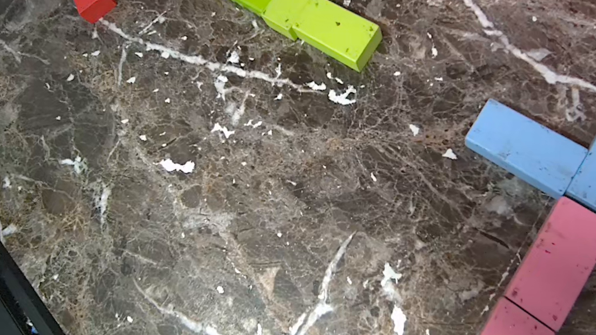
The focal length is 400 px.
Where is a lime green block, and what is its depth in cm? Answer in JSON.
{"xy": [330, 27], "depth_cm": 28.5}
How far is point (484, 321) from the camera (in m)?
0.222
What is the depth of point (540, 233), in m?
0.214
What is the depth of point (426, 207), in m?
0.248
